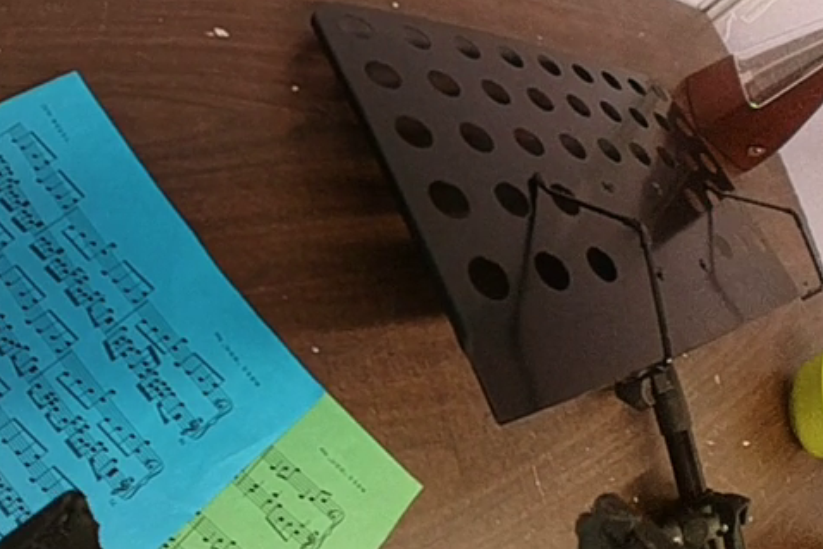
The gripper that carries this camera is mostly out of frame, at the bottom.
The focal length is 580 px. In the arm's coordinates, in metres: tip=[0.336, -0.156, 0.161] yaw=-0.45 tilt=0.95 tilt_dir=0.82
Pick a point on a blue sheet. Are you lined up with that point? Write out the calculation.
Blue sheet: at (2, 326)
Spot straight below the gripper: (198, 510)
Error right in the image ≈ -0.091 m
Error up in the image ≈ 0.066 m
Image right, in the arm's axes = (cos(yaw), sin(yaw)) = (cos(-0.45), sin(-0.45)) = (0.900, -0.435)
Image up, in the arm's axes = (-sin(yaw), cos(yaw)) = (0.435, 0.900)
Move = error right × image right + error up × image up = -0.091 × (0.900, -0.435) + 0.066 × (0.435, 0.900) = (-0.053, 0.099) m
Target = tip + move = (0.336, -0.156) + (-0.053, 0.099) = (0.283, -0.057) m
Distance to move = √((-0.053)² + 0.099²) = 0.112 m
Lined up (within 0.02 m)? 0.112 ≥ 0.02, so no
